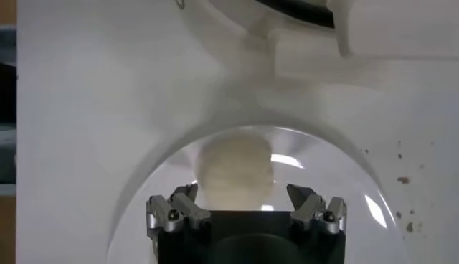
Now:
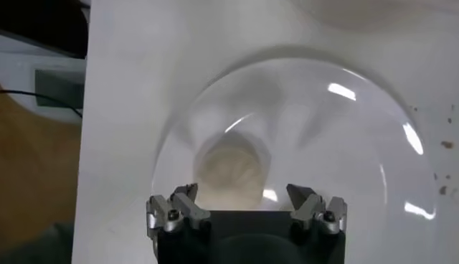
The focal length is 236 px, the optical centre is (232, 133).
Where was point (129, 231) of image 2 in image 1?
out of view
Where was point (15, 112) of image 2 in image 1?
out of view
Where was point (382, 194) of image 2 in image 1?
[353, 245]
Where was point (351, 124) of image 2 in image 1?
[308, 179]
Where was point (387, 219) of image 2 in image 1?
out of view
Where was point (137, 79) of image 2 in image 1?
[77, 171]
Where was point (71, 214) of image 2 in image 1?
out of view
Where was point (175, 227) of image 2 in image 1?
on the gripper
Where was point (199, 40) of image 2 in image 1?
[139, 119]
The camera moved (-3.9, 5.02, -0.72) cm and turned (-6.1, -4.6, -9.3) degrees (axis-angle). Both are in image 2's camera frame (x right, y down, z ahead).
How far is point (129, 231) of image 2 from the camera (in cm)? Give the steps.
Match in image 1: out of view, so can't triangulate
Depth ≈ 27.6 cm
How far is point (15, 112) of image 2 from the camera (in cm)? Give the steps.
Match in image 1: out of view, so can't triangulate
Depth ≈ 94.1 cm
